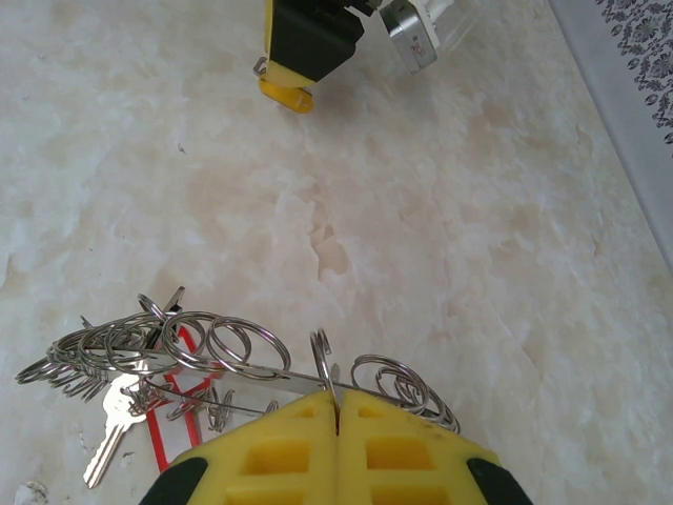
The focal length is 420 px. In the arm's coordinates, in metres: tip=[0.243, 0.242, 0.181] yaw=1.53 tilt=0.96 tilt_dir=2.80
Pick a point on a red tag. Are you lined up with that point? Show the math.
Red tag: at (174, 427)
Spot straight below the gripper: (221, 439)
Error right in the picture ≈ -0.026 m
Error up in the picture ≈ 0.005 m
Picture right, in the arm's axes = (cos(yaw), sin(yaw)) = (cos(1.53), sin(1.53)) = (0.041, 0.999)
Picture up, in the arm's axes = (-sin(yaw), cos(yaw)) = (-0.999, 0.041)
Move = error right × picture right + error up × picture up = -0.026 × (0.041, 0.999) + 0.005 × (-0.999, 0.041) = (-0.006, -0.026) m
Goal = tip + move = (0.243, 0.242) + (-0.006, -0.026) = (0.237, 0.216) m
Distance to move = √((-0.006)² + (-0.026)²) = 0.027 m
Lined up (within 0.02 m)? 0.027 ≥ 0.02, so no
